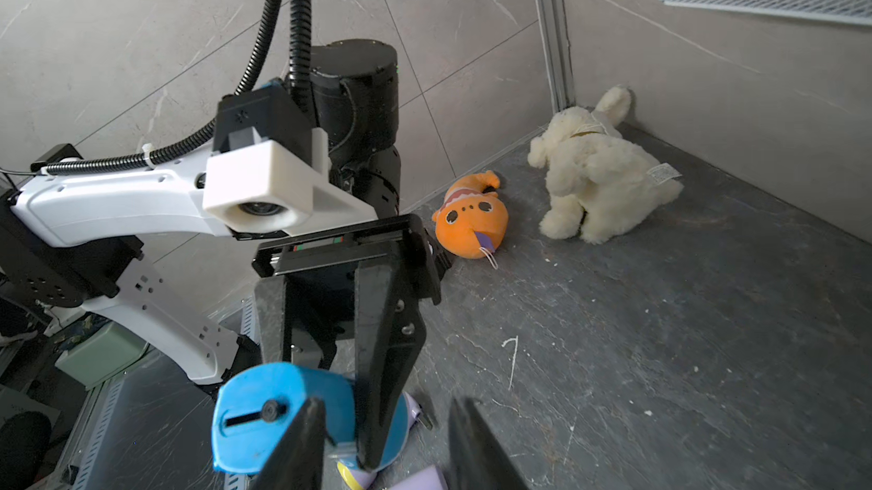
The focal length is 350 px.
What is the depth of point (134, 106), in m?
0.609
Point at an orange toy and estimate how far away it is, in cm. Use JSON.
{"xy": [470, 219], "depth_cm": 54.5}
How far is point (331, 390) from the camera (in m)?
0.134
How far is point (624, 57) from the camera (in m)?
0.585
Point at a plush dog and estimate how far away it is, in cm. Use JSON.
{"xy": [606, 178], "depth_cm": 46.9}
